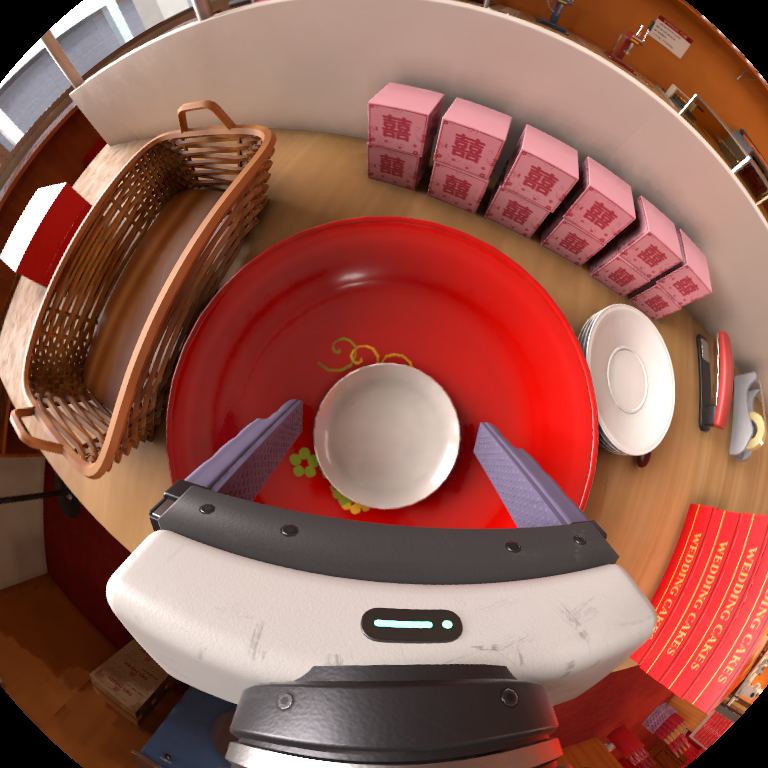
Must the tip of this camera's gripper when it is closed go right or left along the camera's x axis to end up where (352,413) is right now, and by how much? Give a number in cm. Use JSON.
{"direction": "left", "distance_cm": 3.0}

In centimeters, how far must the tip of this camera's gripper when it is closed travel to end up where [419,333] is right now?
8.7

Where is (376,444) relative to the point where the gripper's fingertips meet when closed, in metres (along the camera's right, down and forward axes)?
(-0.011, 0.016, 0.020)

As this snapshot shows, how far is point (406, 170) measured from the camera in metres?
0.243

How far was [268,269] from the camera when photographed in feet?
0.693

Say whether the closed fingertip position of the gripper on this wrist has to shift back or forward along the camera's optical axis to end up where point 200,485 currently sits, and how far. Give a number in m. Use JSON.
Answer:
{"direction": "back", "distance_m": 0.120}

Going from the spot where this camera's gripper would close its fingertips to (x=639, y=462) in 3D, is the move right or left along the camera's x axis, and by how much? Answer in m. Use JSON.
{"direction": "right", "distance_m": 0.274}

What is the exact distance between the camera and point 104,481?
0.215m

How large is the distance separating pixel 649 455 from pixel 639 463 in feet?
0.048

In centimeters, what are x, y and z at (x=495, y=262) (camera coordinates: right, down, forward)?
(9.2, -10.0, 21.7)

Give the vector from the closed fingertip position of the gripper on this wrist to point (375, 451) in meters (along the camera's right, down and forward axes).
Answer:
(-0.011, 0.022, 0.020)

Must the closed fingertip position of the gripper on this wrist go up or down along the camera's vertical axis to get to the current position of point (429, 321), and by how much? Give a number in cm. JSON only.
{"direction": "up", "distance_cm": 8.5}

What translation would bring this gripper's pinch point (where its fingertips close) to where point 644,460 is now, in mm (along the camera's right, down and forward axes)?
(276, 51, 15)

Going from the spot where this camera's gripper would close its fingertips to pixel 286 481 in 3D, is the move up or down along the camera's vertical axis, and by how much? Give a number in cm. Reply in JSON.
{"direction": "down", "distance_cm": 4.9}

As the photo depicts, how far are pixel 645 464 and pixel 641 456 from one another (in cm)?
1.1

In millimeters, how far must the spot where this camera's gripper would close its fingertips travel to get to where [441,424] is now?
47

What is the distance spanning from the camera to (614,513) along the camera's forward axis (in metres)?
0.228

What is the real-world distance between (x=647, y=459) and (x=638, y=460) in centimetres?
1.1

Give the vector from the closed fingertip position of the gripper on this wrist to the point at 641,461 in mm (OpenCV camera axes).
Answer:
(274, 53, 18)

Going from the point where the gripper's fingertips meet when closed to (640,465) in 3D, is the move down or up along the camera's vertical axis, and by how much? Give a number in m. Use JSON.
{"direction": "down", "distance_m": 0.058}
